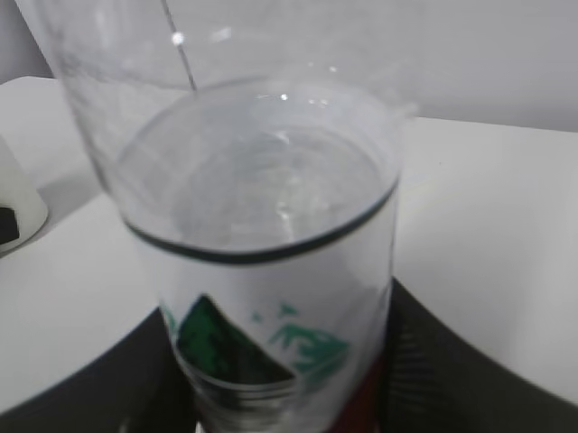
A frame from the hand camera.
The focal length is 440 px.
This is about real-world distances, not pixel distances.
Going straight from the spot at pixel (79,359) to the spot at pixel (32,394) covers 2 cm.
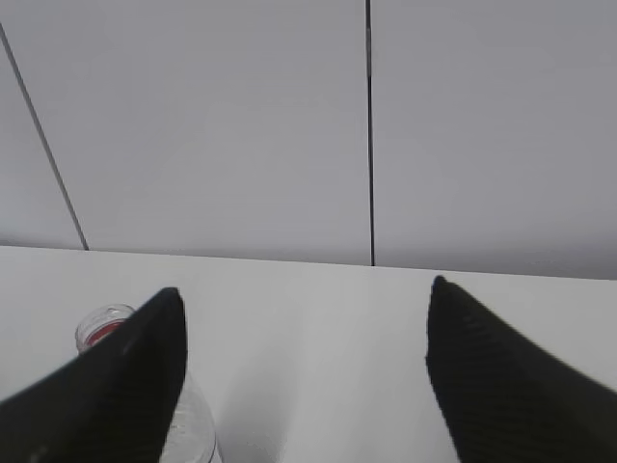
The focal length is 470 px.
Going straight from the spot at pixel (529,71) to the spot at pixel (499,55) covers 3 cm.
